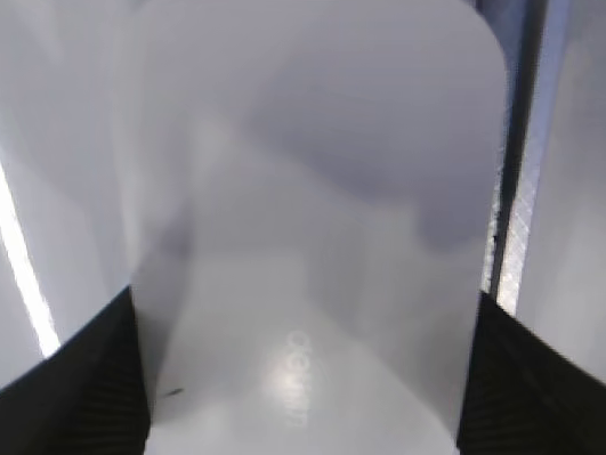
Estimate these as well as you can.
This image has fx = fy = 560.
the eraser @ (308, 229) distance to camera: 9 centimetres
